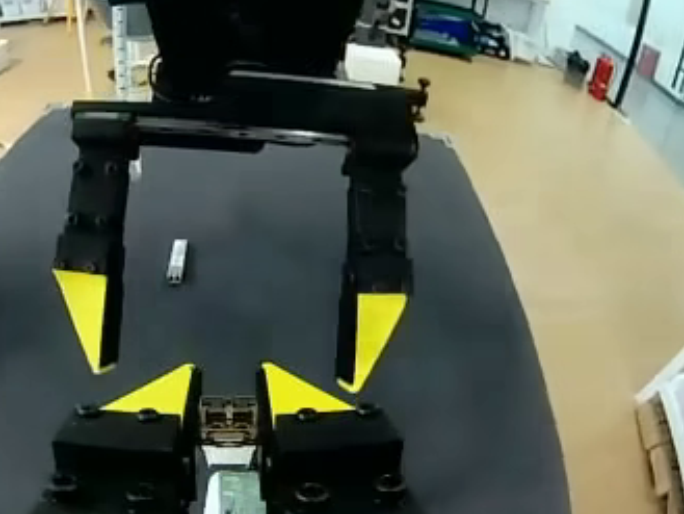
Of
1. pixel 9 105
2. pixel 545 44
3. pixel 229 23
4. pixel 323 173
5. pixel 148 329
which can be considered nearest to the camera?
pixel 229 23

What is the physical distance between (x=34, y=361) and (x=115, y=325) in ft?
0.811

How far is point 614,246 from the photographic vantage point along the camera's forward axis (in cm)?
184.4

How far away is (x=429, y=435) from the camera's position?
33.5 centimetres

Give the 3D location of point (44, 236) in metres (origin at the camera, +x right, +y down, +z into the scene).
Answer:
(-0.320, -0.017, 0.398)

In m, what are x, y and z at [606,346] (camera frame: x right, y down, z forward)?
(1.004, 0.350, 1.407)

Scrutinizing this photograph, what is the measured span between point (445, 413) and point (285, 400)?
29.3 centimetres

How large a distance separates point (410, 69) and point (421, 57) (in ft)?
1.230

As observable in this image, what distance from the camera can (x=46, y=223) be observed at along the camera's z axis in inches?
16.17

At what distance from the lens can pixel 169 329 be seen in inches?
14.15

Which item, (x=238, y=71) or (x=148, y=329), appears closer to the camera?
(x=238, y=71)

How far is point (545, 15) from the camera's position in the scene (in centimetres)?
362.2

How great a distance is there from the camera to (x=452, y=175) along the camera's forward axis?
616 millimetres

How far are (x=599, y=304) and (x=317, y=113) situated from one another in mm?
1780

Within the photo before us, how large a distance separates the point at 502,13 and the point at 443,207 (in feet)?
13.277

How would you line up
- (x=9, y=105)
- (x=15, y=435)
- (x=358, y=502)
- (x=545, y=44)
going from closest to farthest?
1. (x=358, y=502)
2. (x=15, y=435)
3. (x=9, y=105)
4. (x=545, y=44)

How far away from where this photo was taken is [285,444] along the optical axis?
0.079 m

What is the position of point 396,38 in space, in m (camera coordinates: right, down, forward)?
(0.464, -1.588, 2.967)

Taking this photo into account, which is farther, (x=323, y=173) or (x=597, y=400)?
(x=597, y=400)

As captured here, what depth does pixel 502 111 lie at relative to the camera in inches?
105.48

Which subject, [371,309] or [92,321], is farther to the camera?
[371,309]

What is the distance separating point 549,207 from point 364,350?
2090 millimetres

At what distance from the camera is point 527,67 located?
3.574 m
